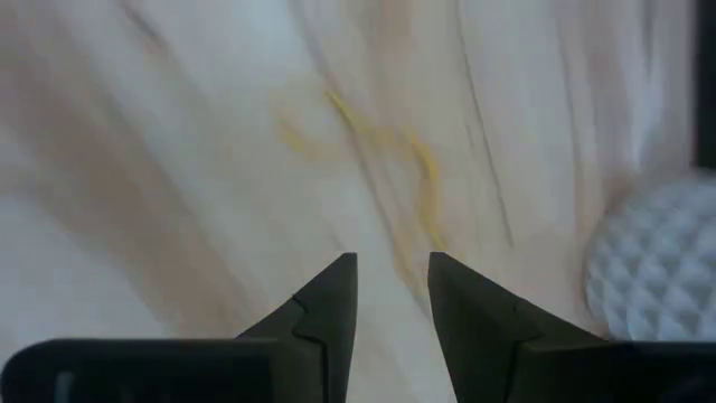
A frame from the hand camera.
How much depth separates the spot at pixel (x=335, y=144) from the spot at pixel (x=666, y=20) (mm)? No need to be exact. 54mm
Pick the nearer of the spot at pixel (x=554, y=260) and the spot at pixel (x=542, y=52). The spot at pixel (x=542, y=52)
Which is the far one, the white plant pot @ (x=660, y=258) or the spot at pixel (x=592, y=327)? The spot at pixel (x=592, y=327)
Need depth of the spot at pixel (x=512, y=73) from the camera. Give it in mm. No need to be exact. 196mm
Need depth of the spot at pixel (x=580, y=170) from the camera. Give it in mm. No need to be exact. 233mm
